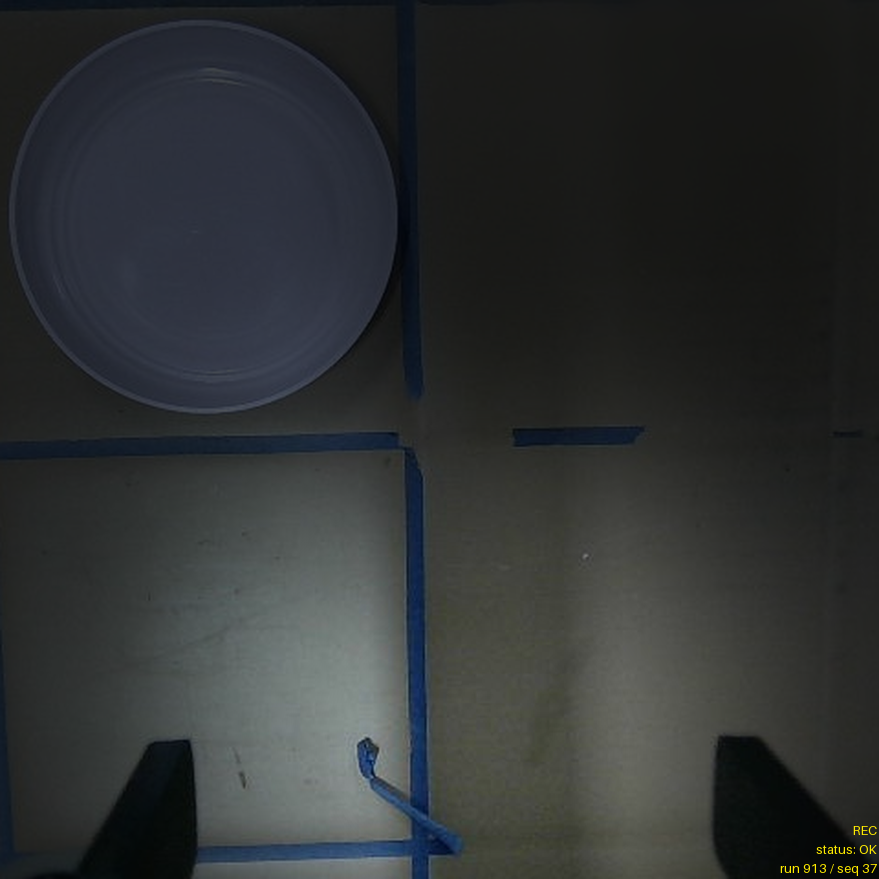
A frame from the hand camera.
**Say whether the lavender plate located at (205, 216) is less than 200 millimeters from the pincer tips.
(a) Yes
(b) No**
b

